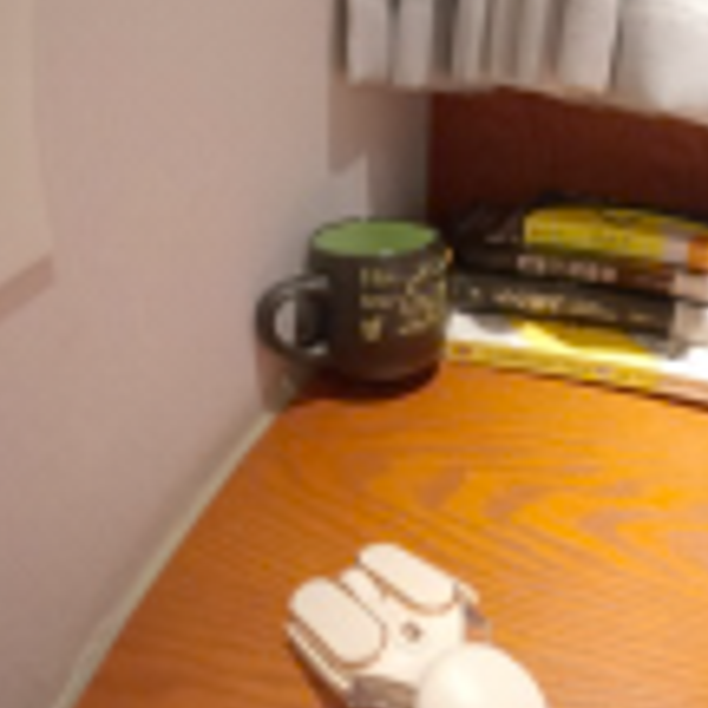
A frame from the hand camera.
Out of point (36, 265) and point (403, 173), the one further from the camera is point (403, 173).
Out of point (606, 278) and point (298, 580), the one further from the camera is point (606, 278).
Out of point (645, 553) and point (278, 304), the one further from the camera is point (278, 304).
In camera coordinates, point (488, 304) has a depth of 40.7 centimeters.
